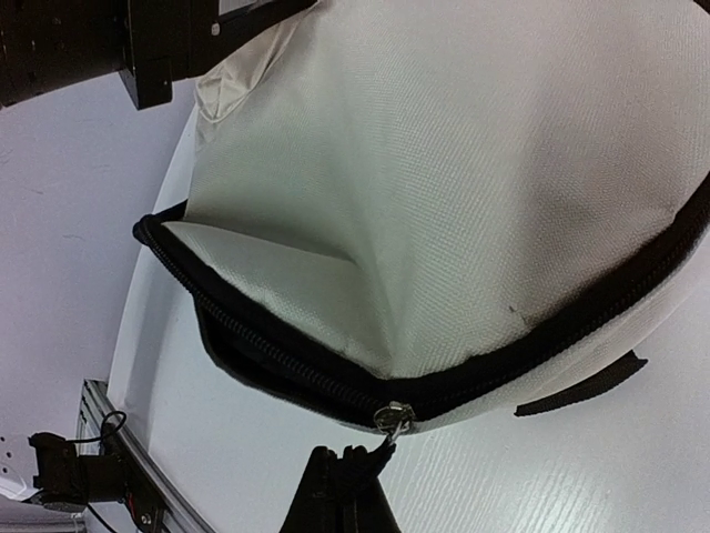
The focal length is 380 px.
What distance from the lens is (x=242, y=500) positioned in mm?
287

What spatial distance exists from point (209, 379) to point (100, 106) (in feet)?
1.414

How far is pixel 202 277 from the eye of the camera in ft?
0.399

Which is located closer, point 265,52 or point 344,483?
point 344,483

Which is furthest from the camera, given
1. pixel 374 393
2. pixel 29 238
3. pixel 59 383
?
pixel 59 383

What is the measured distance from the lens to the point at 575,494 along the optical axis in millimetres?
153

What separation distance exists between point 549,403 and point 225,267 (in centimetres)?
17.0

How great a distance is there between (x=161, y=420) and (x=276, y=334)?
14.98 inches

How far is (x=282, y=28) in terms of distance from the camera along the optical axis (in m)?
0.164

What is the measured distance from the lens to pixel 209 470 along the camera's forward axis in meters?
0.321

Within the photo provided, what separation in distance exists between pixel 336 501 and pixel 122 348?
55.0cm

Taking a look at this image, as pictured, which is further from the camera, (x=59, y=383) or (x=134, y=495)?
(x=59, y=383)

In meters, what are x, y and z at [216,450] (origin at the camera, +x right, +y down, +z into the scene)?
(-0.123, 0.173, 0.321)

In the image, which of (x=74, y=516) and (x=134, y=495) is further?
(x=74, y=516)

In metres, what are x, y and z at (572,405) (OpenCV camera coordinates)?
(0.120, 0.073, 0.170)

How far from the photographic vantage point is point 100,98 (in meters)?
0.450

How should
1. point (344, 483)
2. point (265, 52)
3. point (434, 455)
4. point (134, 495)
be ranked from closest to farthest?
1. point (344, 483)
2. point (265, 52)
3. point (434, 455)
4. point (134, 495)

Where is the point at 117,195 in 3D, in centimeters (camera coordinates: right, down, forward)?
(-34.8, -10.8, 50.1)

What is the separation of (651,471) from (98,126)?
69.2cm

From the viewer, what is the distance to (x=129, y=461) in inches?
15.12

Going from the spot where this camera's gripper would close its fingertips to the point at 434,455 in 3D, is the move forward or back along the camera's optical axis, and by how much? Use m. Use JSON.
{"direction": "forward", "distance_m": 0.113}

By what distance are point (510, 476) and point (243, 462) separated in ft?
0.733

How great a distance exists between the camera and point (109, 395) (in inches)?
19.59

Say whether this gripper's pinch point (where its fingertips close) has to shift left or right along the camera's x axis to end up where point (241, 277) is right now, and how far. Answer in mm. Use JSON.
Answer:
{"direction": "left", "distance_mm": 36}

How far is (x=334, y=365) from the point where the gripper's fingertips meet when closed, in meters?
0.026

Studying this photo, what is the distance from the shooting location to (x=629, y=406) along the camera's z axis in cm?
15.0

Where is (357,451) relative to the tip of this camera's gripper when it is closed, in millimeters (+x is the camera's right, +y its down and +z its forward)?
(0, -6, -8)
